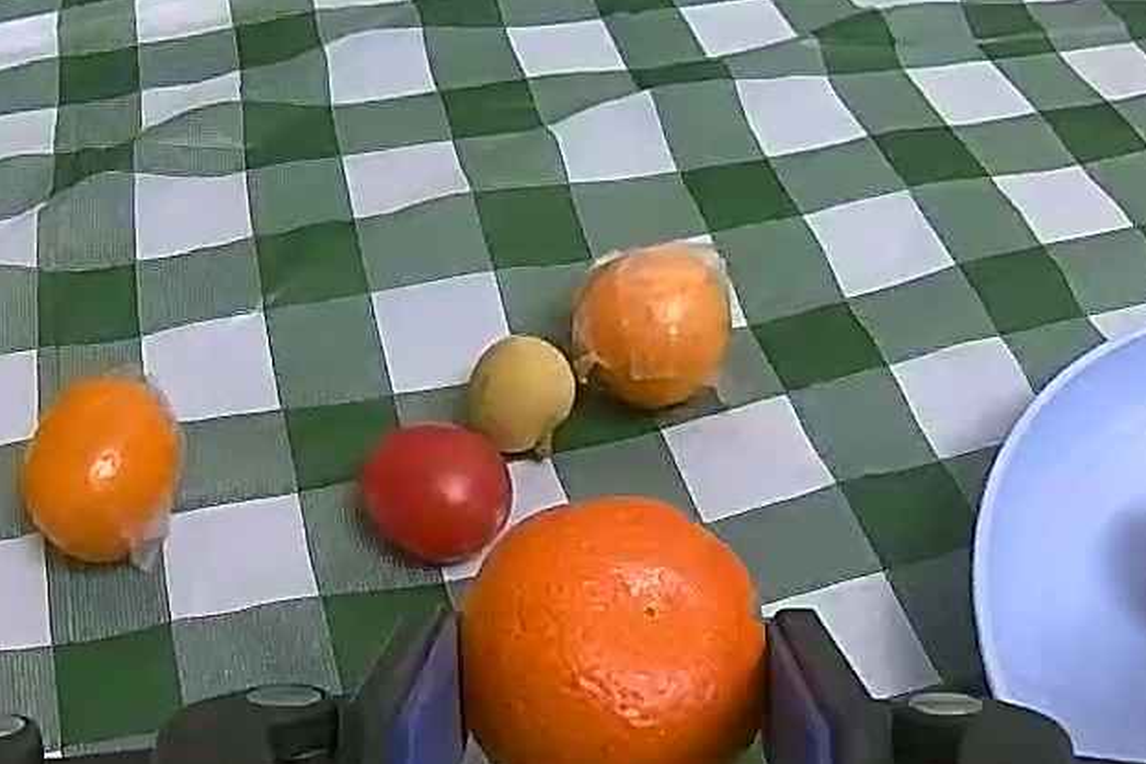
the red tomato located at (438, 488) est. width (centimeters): 3
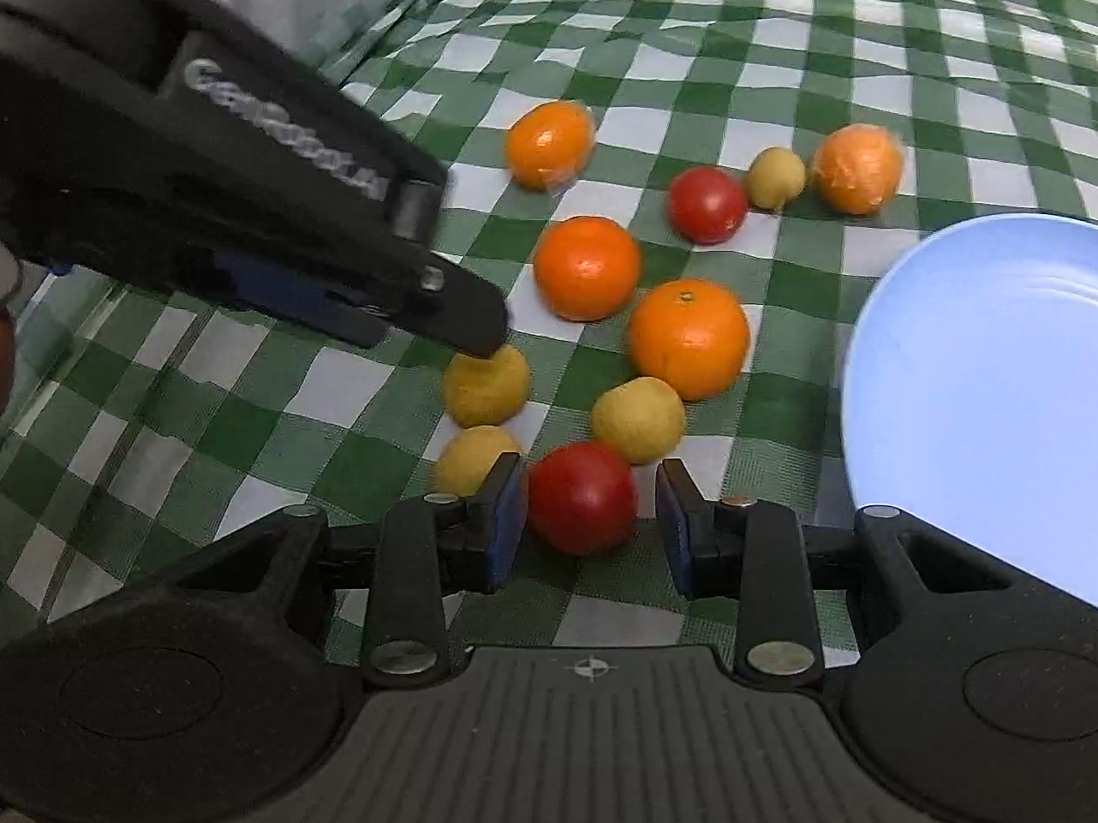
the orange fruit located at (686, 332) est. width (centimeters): 4
